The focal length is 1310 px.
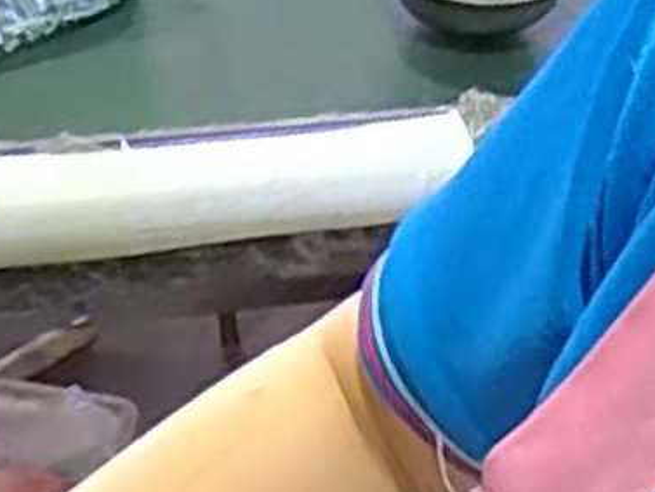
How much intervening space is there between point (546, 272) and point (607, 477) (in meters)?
0.08

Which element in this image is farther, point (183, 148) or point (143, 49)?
point (143, 49)

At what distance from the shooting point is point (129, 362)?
6.858 ft

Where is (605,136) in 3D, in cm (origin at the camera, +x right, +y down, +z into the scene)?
(6.3, -2.5, 29.5)

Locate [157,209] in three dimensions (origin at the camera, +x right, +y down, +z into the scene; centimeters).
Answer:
(-11.4, -2.4, 89.6)

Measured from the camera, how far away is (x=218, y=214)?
905mm

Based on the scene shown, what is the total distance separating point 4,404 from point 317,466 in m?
1.62

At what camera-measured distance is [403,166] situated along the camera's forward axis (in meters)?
0.92

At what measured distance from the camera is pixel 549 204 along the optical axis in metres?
0.32

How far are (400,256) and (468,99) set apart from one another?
0.56 meters

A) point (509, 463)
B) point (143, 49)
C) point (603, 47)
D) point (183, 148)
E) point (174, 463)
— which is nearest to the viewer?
point (509, 463)

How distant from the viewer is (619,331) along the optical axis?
0.25 meters

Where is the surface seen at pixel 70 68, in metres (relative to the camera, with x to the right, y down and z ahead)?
(-0.203, -0.140, 1.064)

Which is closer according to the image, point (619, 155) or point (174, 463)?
point (619, 155)

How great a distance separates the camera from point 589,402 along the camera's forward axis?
0.25 meters

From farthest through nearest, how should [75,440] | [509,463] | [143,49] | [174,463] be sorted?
[75,440] → [143,49] → [174,463] → [509,463]

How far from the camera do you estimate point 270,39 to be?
1136 mm

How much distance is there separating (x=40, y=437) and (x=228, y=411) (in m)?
1.38

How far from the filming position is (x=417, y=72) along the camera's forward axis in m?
1.09

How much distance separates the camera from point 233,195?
89.5 centimetres

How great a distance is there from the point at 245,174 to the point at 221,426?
1.682 feet

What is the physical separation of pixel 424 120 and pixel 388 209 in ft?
0.22

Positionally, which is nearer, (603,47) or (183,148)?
(603,47)
